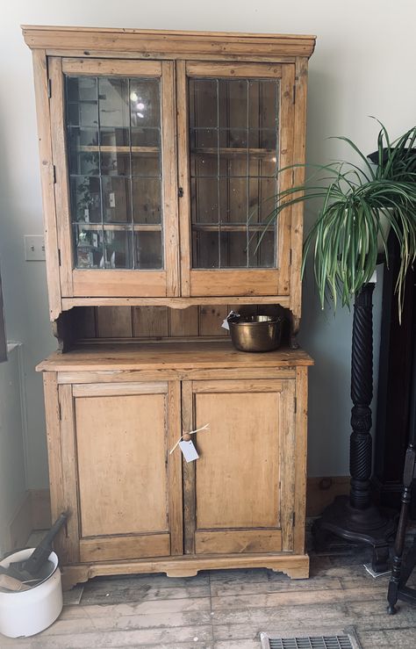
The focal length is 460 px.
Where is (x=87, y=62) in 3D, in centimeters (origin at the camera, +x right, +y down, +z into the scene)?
(-41, -88, 156)

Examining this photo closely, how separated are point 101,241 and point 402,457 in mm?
1623

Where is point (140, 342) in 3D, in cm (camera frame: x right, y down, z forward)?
(-29, 8, 196)

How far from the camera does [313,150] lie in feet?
6.52

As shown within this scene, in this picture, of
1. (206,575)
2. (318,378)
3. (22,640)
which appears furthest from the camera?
(318,378)

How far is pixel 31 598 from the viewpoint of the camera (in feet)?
5.00

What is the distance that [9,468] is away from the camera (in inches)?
75.2

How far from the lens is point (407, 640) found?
1.50 meters

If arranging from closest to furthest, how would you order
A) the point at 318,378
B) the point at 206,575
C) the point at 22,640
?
the point at 22,640 < the point at 206,575 < the point at 318,378

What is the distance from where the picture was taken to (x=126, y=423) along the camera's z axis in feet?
5.54

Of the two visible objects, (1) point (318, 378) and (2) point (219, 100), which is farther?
(1) point (318, 378)

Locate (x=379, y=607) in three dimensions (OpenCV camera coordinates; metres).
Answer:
(0.61, 1.01, 1.65)

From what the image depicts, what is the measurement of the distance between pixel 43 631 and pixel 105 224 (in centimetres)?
141

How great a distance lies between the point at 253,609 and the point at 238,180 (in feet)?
5.08

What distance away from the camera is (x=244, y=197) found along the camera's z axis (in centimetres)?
171

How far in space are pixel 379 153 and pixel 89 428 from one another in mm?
1441

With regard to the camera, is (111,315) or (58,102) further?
(111,315)

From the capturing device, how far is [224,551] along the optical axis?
5.80ft

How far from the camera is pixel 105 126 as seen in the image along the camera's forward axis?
1629mm

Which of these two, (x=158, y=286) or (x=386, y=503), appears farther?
(x=386, y=503)

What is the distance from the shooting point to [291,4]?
6.17 ft

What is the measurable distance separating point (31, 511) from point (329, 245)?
5.66ft

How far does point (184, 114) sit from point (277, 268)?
63 cm
